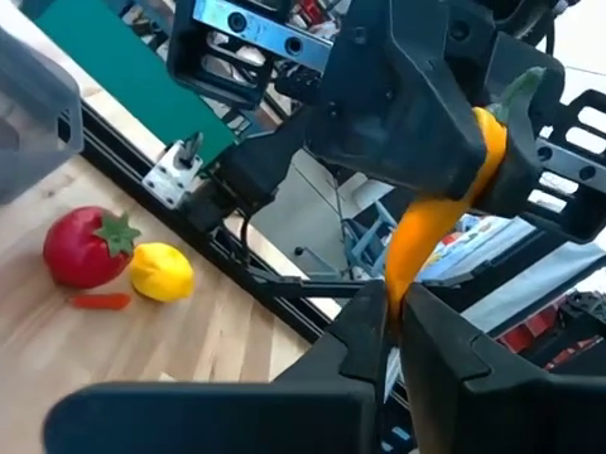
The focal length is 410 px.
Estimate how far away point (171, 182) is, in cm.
55.5
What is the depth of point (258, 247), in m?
0.68
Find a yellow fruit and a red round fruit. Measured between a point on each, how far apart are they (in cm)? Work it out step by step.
Yellow fruit: pixel (162, 275), depth ≈ 41.0 cm
Red round fruit: pixel (90, 237), depth ≈ 33.6 cm
Difference in the image plane ≈ 4.7 cm
Depth difference = 41.0 - 33.6 = 7.4 cm
Straight-line distance = sqrt(difference in the image plane^2 + depth difference^2) = sqrt(4.7^2 + 7.4^2) = 8.8 cm
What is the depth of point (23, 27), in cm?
53.4
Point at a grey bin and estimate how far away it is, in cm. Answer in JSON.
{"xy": [14, 92], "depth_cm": 42.4}
